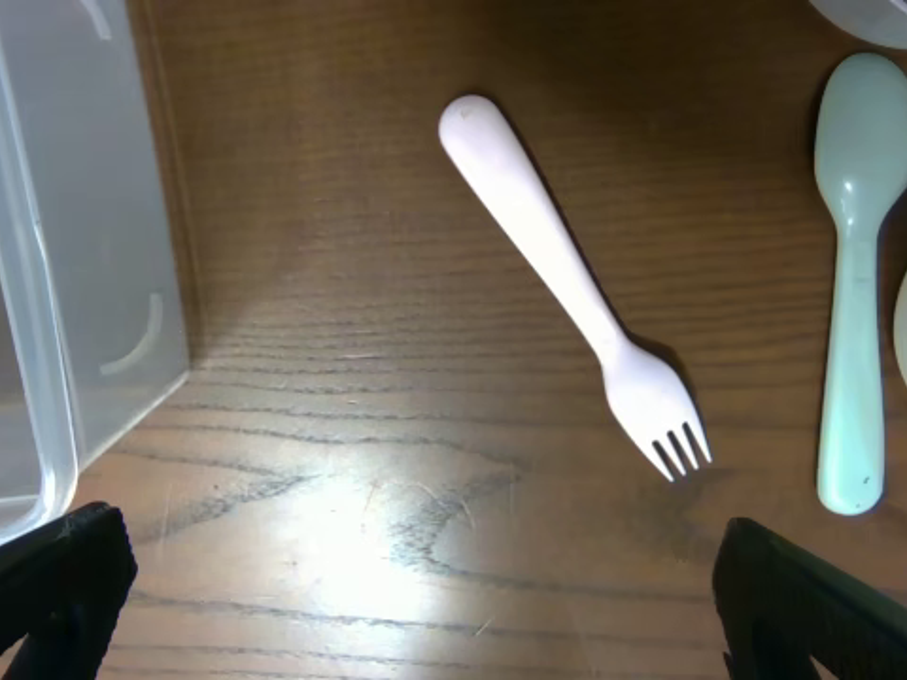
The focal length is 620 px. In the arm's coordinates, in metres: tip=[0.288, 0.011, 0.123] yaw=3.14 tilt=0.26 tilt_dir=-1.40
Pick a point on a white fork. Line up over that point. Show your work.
White fork: pixel (652, 407)
Spot straight below the gripper: (432, 369)
Offset right in the picture ≈ 0.078 m
Offset up in the picture ≈ -0.010 m
Picture right, in the arm's axes = (cos(yaw), sin(yaw)) = (cos(3.14), sin(3.14)) = (-1.000, 0.002)
Picture up, in the arm's axes = (-sin(yaw), cos(yaw)) = (-0.002, -1.000)
Move = offset right × picture right + offset up × picture up = 0.078 × (-1.000, 0.002) + (-0.010) × (-0.002, -1.000) = (-0.078, 0.010) m
Goal = tip + move = (0.288, 0.011) + (-0.078, 0.010) = (0.210, 0.021) m
Distance to move = √((-0.078)² + 0.010²) = 0.079 m
Already lined up (within 0.02 m)? 0.079 ≥ 0.02, so no
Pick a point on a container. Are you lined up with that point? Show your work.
Container: pixel (0, 356)
Spot straight below the gripper: (432, 369)
Offset right in the picture ≈ -0.171 m
Offset up in the picture ≈ 0.003 m
Picture right, in the arm's axes = (cos(yaw), sin(yaw)) = (cos(3.14), sin(3.14)) = (-1.000, 0.002)
Picture up, in the arm's axes = (-sin(yaw), cos(yaw)) = (-0.002, -1.000)
Move = offset right × picture right + offset up × picture up = -0.171 × (-1.000, 0.002) + 0.003 × (-0.002, -1.000) = (0.171, -0.003) m
Goal = tip + move = (0.288, 0.011) + (0.171, -0.003) = (0.459, 0.008) m
Distance to move = √(0.171² + (-0.003)²) = 0.171 m
Lined up (within 0.02 m)? 0.171 ≥ 0.02, so no
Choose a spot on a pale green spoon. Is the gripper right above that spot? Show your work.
Pale green spoon: pixel (870, 116)
Spot straight below the gripper: (432, 369)
Offset right in the picture ≈ 0.140 m
Offset up in the picture ≈ 0.089 m
Picture right, in the arm's axes = (cos(yaw), sin(yaw)) = (cos(3.14), sin(3.14)) = (-1.000, 0.002)
Picture up, in the arm's axes = (-sin(yaw), cos(yaw)) = (-0.002, -1.000)
Move = offset right × picture right + offset up × picture up = 0.140 × (-1.000, 0.002) + 0.089 × (-0.002, -1.000) = (-0.140, -0.089) m
Goal = tip + move = (0.288, 0.011) + (-0.140, -0.089) = (0.148, -0.078) m
Distance to move = √((-0.140)² + (-0.089)²) = 0.166 m
Lined up (within 0.02 m)? 0.166 ≥ 0.02, so no
